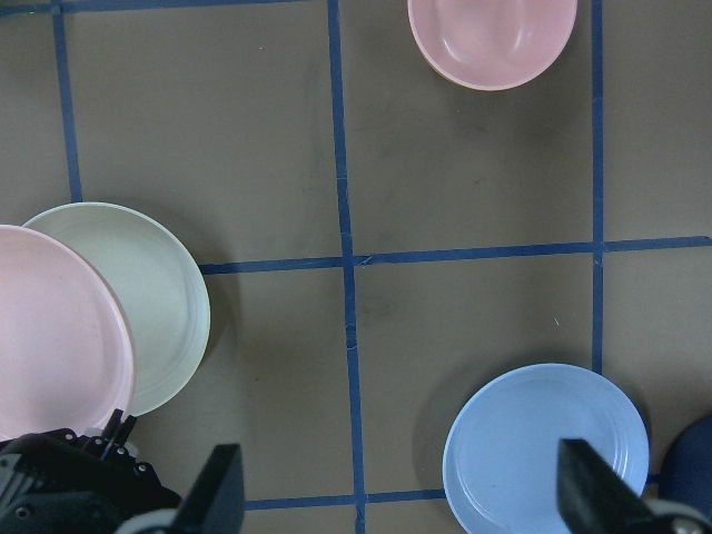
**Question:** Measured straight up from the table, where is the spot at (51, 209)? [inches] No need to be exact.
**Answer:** It's 1 inch up.

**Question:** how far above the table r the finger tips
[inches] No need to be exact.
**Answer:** I'd estimate 13 inches.

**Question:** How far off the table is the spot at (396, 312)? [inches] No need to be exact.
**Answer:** It's 0 inches up.

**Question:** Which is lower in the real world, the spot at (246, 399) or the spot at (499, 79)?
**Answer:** The spot at (246, 399) is lower.

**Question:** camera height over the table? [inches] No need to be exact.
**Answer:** The camera is at 19 inches.

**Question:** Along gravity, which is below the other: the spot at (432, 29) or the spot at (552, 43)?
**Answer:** The spot at (432, 29) is lower.

